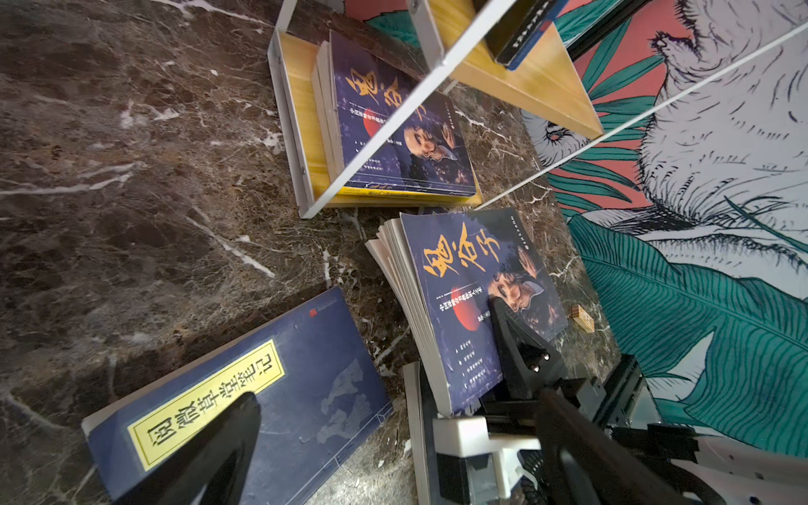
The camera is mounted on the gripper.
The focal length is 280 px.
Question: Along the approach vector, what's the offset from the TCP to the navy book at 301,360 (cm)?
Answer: 11.8

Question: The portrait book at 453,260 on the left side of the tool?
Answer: No

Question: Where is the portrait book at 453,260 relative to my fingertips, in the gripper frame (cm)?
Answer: right: 5.6; down: 4.1; forward: 16.5

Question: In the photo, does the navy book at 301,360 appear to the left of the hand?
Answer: Yes

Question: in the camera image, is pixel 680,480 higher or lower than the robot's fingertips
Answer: Lower

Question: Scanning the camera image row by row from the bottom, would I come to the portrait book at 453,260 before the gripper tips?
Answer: No

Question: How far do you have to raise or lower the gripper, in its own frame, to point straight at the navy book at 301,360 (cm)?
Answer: down: 10.8

